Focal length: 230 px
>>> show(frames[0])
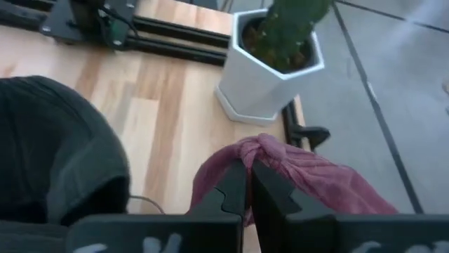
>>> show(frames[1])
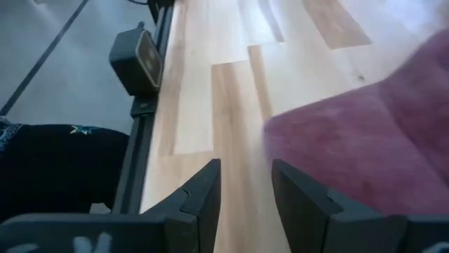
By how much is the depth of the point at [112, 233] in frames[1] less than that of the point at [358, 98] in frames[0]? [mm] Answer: 1854
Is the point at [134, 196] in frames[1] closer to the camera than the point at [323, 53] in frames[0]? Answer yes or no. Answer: yes
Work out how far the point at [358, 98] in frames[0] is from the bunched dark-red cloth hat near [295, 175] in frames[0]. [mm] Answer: 2086
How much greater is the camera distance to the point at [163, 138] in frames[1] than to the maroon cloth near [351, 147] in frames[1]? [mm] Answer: 40
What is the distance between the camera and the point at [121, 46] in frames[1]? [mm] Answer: 201
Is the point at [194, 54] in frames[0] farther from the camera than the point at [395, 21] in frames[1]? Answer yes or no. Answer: yes
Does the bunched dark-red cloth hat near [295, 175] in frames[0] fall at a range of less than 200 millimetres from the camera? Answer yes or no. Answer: yes
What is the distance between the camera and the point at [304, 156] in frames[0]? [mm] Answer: 127
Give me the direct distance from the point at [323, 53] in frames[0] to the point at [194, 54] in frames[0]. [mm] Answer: 1977
